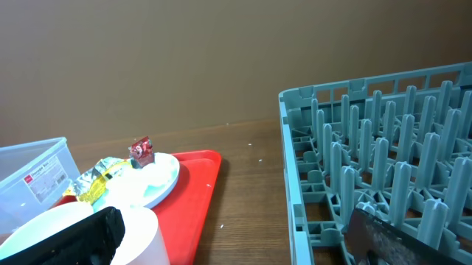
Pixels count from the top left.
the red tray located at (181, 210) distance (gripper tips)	30.6 centimeters
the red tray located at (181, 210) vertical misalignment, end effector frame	down: 19.8 centimeters
